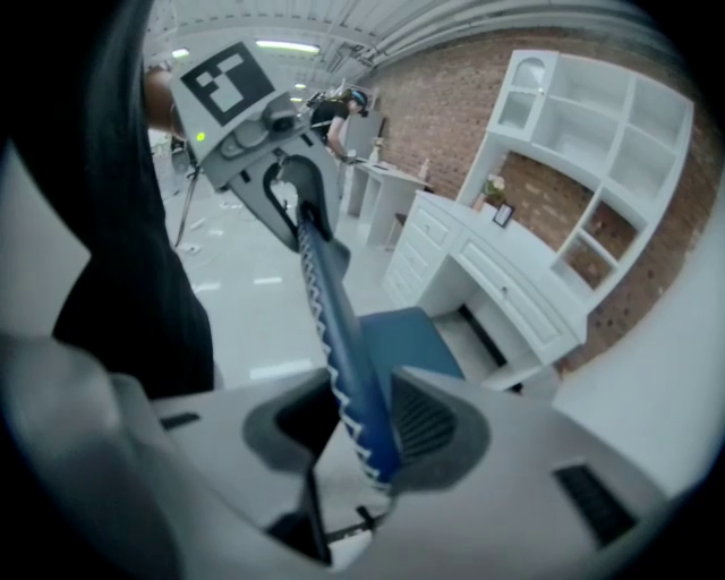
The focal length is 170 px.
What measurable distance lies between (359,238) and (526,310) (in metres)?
1.663

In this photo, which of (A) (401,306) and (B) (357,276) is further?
(B) (357,276)

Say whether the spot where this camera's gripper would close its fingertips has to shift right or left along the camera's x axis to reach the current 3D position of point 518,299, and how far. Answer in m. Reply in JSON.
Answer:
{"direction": "right", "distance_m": 0.536}

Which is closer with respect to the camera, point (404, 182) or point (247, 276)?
point (247, 276)

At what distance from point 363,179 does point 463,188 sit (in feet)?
4.734

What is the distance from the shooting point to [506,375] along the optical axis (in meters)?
0.649

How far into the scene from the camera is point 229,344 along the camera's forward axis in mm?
753

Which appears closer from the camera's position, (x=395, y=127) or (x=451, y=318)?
(x=451, y=318)

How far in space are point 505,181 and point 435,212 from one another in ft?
2.483

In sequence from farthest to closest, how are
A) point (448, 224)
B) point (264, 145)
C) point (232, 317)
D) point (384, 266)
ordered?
point (384, 266)
point (232, 317)
point (448, 224)
point (264, 145)

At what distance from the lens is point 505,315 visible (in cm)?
104.2

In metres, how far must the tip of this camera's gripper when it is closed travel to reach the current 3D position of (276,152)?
0.193

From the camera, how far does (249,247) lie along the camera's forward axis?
4.307ft

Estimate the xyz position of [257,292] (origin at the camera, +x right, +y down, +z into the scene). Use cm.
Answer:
(-76.5, 5.5, 103.4)

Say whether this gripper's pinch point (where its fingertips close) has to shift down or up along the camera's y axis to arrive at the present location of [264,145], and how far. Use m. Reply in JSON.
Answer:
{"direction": "up", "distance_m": 0.174}

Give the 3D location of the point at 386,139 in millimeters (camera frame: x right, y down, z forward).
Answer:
(260, -2201, 2103)

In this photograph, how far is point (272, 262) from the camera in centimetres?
126.6

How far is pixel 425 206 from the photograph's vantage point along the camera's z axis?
2.836ft

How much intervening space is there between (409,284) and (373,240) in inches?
35.10

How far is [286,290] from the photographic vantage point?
111.5 centimetres

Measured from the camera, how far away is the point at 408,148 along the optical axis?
176.4 centimetres

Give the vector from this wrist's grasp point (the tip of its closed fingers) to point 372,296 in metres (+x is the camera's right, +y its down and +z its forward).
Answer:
(0.026, 0.034, 1.172)

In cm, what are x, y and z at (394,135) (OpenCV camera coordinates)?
(35.6, -212.1, 192.9)

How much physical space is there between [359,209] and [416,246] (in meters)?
1.629

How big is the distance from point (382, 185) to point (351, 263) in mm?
755

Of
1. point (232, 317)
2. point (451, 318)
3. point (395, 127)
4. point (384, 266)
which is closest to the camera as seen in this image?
point (232, 317)

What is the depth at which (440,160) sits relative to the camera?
140.5 cm
